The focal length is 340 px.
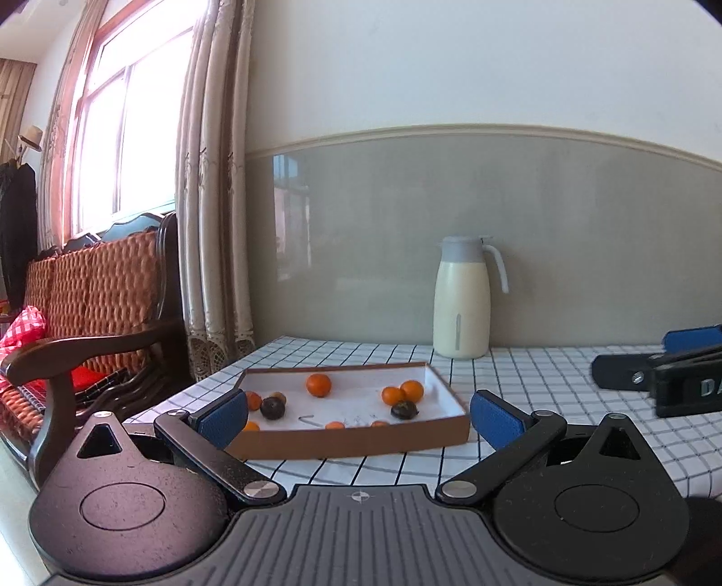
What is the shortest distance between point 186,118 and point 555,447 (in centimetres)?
112.1

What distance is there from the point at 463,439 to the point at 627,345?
0.675 metres

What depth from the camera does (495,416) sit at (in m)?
0.111

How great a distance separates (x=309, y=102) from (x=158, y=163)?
777mm

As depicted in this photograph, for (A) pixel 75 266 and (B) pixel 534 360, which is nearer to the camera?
(B) pixel 534 360

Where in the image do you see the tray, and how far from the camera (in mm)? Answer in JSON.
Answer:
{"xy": [352, 444], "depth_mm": 397}

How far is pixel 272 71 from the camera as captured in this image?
86.1 centimetres

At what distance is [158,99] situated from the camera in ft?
3.596

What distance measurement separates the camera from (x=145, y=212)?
0.999m

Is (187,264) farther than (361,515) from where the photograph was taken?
Yes

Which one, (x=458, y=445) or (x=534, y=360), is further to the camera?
(x=534, y=360)

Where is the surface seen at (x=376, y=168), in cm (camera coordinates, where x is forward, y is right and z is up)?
(83.1, 3.8, 37.6)

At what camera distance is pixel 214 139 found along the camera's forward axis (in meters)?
0.796

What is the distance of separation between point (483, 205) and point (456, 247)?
0.548 ft

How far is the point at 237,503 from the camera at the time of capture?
0.192 ft

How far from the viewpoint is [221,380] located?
2.092ft

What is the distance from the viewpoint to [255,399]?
1.684ft

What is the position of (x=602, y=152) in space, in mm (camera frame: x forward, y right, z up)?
(650, 638, 421)
